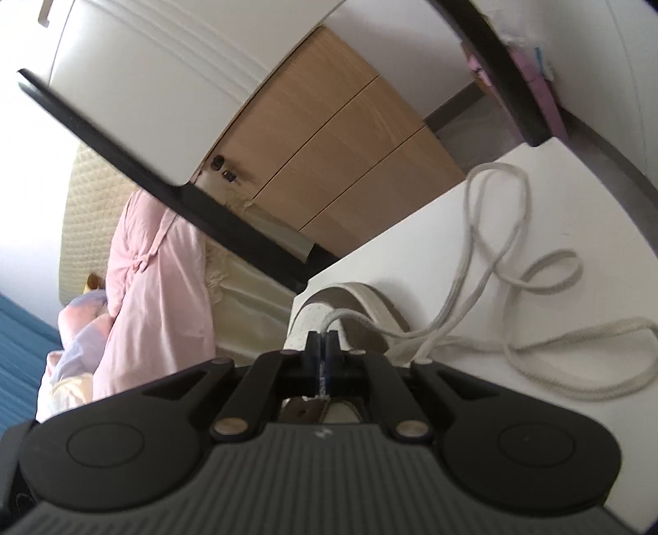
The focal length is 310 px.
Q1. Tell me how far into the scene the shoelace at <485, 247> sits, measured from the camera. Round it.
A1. 0.20 meters

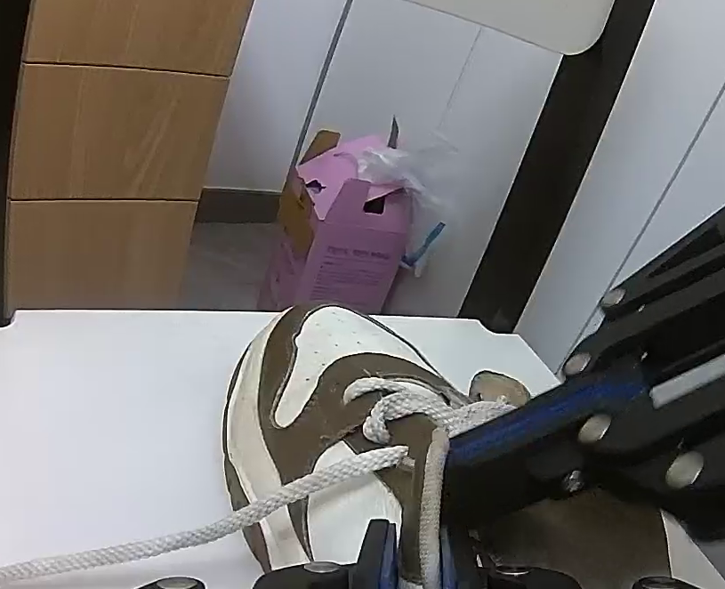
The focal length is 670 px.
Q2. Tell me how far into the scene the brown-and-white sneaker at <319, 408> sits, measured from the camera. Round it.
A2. 0.22 meters

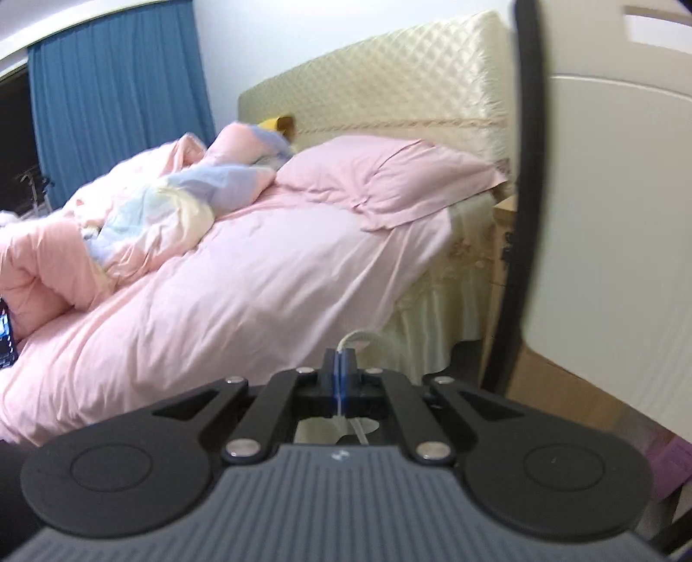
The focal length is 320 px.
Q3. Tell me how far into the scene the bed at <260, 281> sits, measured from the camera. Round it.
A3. 0.49 meters

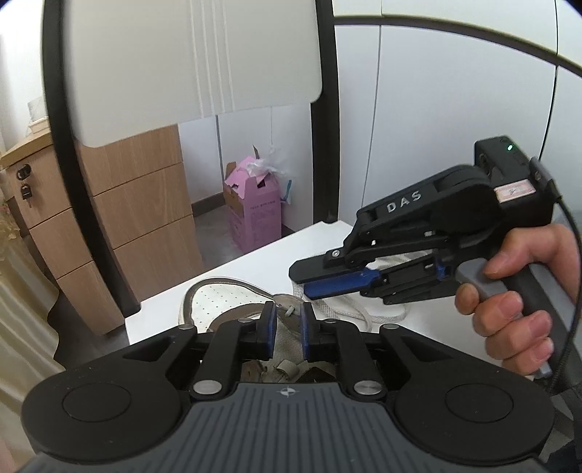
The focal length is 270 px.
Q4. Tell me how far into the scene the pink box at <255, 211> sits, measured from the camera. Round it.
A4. 0.84 meters

